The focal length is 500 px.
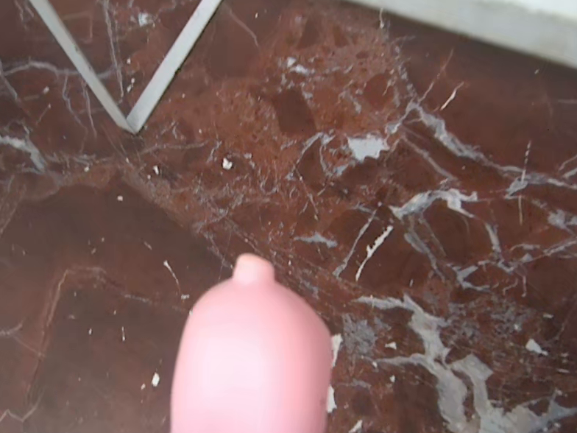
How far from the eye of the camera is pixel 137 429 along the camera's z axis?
0.779 feet

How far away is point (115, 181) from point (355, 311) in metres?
0.153

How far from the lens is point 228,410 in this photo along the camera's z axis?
8.1 centimetres

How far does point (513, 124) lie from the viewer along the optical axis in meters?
0.275

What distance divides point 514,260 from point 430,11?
168mm

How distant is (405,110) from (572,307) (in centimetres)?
12.1

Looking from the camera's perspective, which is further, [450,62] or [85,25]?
[85,25]

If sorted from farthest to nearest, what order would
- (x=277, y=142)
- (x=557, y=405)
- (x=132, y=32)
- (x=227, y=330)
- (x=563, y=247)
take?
(x=132, y=32) > (x=277, y=142) > (x=563, y=247) > (x=557, y=405) > (x=227, y=330)

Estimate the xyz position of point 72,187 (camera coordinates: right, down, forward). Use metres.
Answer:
(-0.130, -0.016, 0.286)

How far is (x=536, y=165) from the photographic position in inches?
10.49

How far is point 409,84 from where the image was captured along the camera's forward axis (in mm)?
289

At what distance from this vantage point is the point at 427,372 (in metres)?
0.237

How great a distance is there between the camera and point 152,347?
25.0cm

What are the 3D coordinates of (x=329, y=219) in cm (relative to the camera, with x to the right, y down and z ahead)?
(2.0, 0.1, 26.6)

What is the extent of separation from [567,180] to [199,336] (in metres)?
0.235

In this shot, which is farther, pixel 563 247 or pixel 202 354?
pixel 563 247

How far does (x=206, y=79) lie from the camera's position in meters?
0.304

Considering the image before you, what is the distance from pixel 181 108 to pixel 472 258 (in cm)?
18.0

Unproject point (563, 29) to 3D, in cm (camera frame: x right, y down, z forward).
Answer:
(5.4, -3.5, 10.3)

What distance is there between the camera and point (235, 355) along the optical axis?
83mm

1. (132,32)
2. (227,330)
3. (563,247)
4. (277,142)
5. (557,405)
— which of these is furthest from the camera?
(132,32)

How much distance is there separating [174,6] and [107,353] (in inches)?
8.42

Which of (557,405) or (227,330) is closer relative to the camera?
(227,330)
